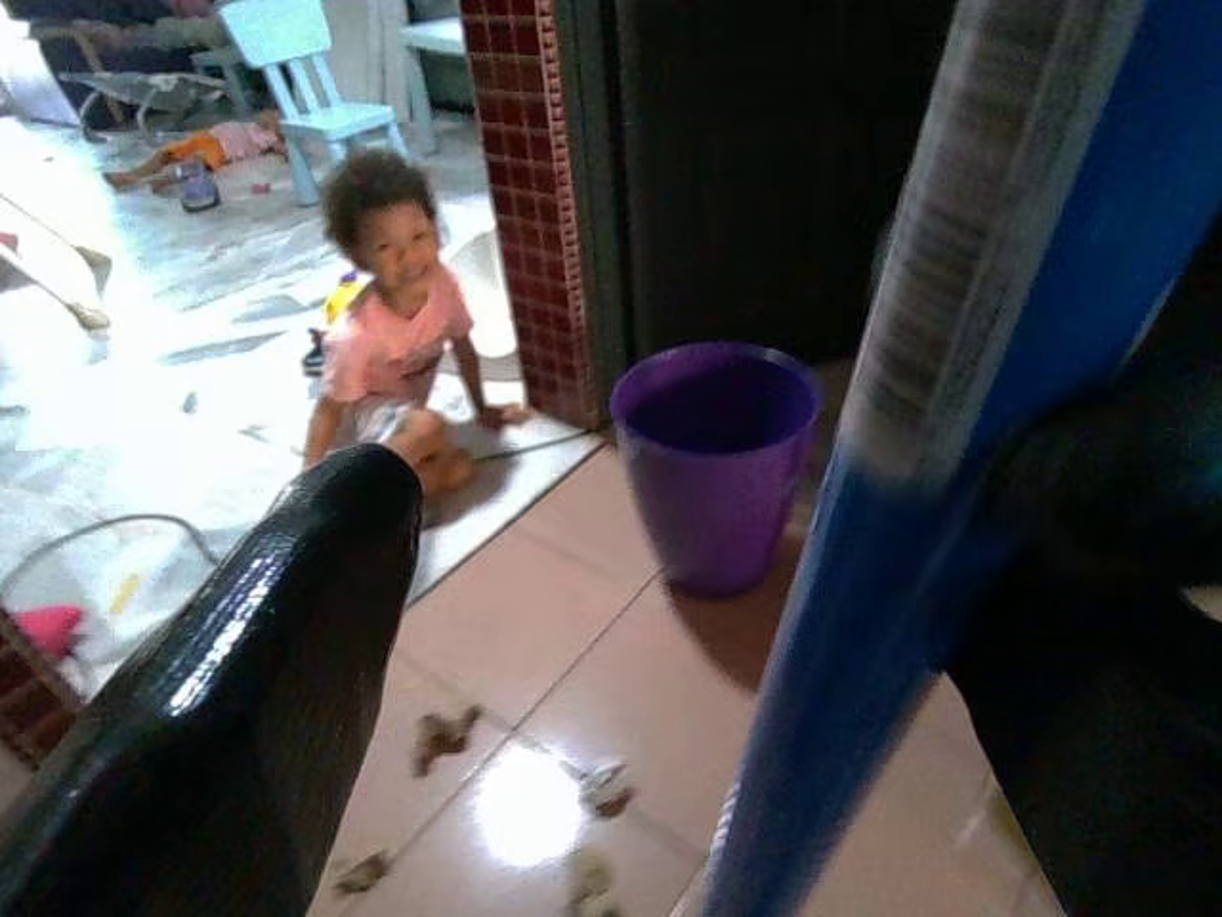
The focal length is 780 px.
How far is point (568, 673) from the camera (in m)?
0.992
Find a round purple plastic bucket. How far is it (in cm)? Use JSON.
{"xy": [718, 486], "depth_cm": 91.2}
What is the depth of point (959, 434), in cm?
6.8
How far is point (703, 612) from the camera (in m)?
1.053
